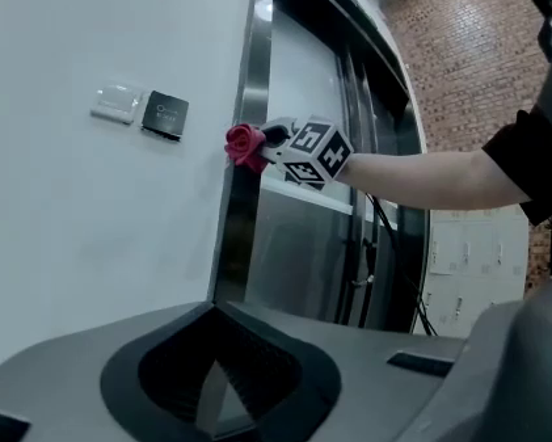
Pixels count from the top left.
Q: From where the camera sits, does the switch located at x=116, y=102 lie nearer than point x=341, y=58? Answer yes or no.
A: Yes
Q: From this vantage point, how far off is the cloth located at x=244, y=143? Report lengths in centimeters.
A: 34.9 centimeters
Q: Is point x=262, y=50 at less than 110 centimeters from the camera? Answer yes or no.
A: Yes
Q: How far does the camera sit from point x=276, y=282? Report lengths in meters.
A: 0.786 meters
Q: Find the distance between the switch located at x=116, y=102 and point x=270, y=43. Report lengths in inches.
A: 18.8 inches
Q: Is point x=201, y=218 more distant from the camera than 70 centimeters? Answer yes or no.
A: No
